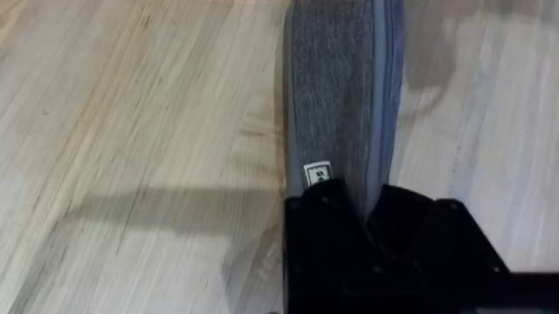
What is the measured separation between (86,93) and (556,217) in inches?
16.14

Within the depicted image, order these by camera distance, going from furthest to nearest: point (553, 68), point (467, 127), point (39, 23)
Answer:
point (553, 68)
point (467, 127)
point (39, 23)

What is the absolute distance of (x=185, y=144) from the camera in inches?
9.51

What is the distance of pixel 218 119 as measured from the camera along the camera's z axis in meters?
0.249

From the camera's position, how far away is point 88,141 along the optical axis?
0.754 ft

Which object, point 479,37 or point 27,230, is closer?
point 27,230

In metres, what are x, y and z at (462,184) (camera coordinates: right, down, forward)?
(0.161, 0.021, 0.276)

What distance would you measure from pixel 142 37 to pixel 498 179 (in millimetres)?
325

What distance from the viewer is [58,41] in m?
0.239

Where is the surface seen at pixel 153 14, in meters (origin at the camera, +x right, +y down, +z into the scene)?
(-0.099, -0.117, 0.255)

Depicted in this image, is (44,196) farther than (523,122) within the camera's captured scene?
No

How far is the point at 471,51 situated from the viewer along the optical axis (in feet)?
0.993

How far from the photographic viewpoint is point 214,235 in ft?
0.767

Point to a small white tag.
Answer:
(316, 173)

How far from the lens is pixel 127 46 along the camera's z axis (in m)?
0.247

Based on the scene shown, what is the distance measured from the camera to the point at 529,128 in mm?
299

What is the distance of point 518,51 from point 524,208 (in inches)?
6.06

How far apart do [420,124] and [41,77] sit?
30.3cm
